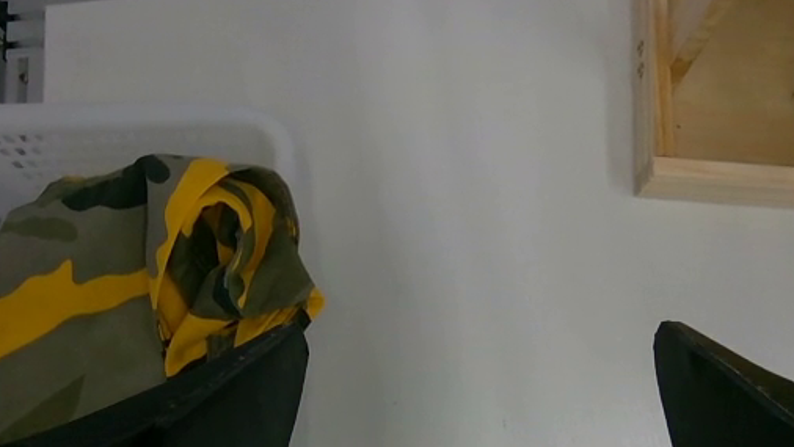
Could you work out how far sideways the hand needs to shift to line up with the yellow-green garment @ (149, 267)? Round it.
20 centimeters to the left.
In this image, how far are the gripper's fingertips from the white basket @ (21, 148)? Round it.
44 centimeters.
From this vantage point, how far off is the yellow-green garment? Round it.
37 centimeters.
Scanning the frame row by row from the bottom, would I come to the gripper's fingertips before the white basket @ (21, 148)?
Yes.
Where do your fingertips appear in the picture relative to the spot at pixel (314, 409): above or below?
Above.
